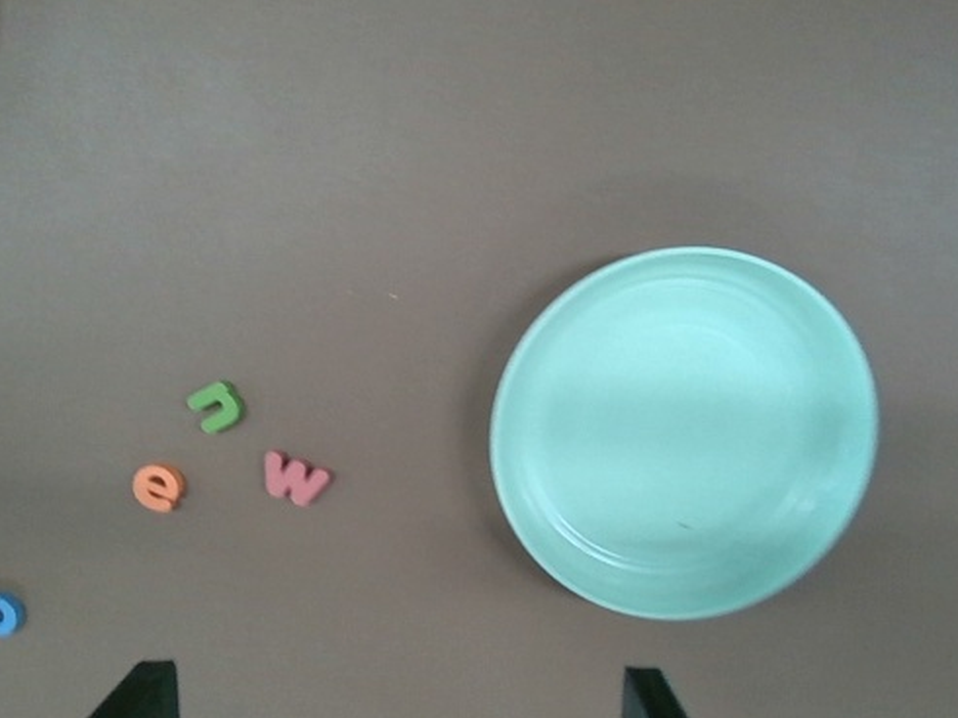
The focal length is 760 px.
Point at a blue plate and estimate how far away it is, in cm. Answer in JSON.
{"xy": [683, 423], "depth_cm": 41.1}
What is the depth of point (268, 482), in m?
0.42
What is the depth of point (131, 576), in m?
0.44
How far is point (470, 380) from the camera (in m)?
0.41
